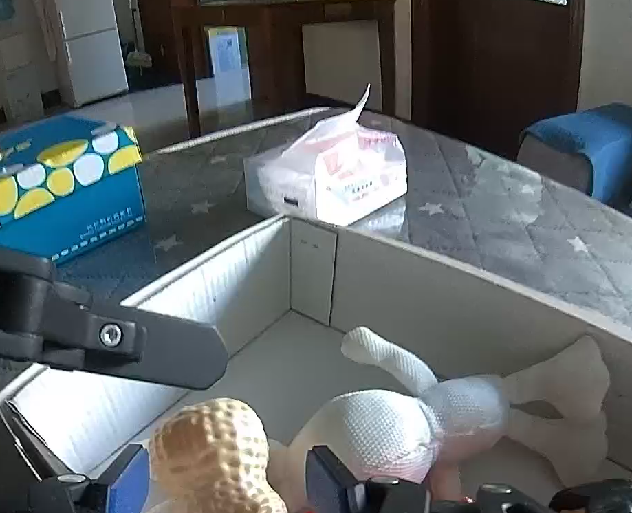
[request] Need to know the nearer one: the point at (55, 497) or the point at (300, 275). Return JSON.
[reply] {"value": "point at (55, 497)"}
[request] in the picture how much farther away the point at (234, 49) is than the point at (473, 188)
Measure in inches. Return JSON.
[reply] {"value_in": 133.9}
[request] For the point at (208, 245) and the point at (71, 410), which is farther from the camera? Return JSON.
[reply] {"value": "point at (208, 245)"}
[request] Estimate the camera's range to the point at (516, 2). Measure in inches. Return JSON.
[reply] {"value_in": 75.8}
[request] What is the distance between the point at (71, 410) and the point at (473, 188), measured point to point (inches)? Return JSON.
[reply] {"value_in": 16.7}
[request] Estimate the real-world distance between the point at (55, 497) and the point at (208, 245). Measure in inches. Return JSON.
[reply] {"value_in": 13.0}
